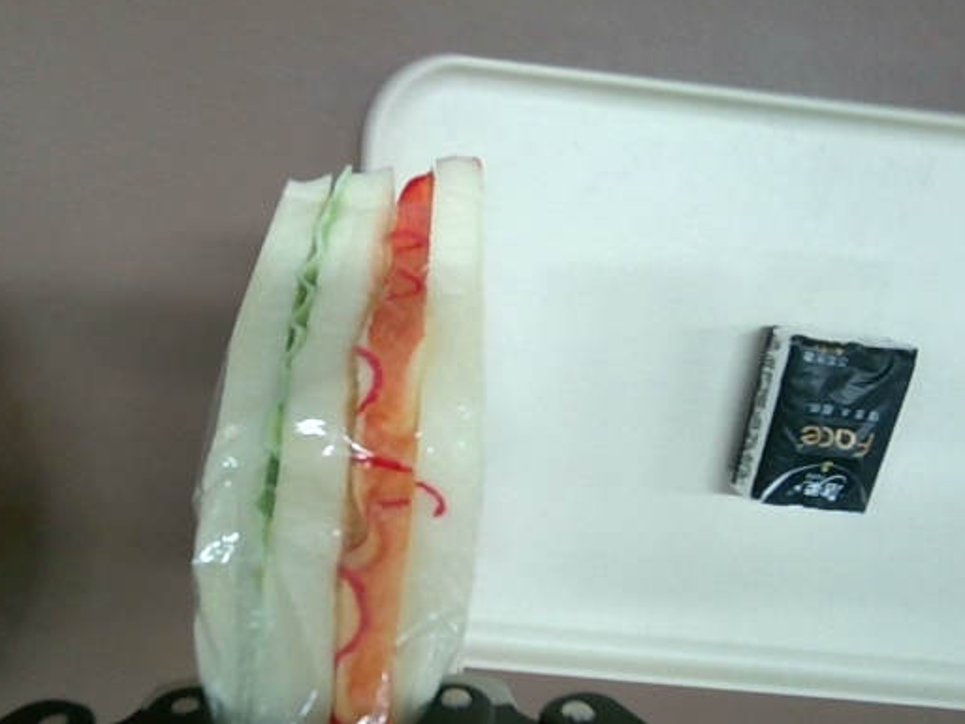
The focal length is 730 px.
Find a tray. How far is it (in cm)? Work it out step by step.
Pixel: (666, 219)
Endpoints: (674, 682), (724, 90)
Span in the image = sqrt((724 - 674)^2 + (682 - 90)^2) = 594 px
Real span: about 27.3 cm
Depth = focal length * real span / span in the image = 730 * 27.3 / 594 = 33.6 cm
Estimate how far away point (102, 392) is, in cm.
32.7
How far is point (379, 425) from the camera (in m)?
0.140
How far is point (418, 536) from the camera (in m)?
0.131
